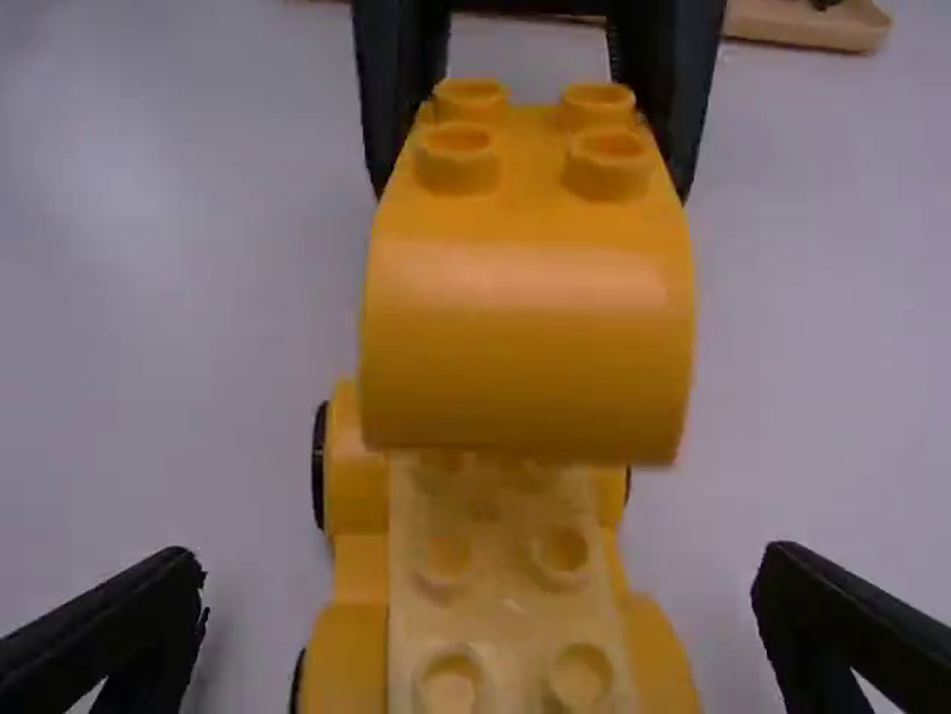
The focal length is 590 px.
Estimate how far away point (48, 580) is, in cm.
11.5
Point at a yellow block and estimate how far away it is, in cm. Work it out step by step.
Location: (529, 298)
Opposite edges: (369, 261), (691, 278)
Apparent size = √((691 − 369)² + (278 − 261)²) = 322 px
Physical size ≈ 3.1 cm
Depth = focal length × physical size ÷ apparent size = 590 × 3.1 ÷ 322 = 5.7 cm
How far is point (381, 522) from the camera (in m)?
0.101
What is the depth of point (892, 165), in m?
0.261
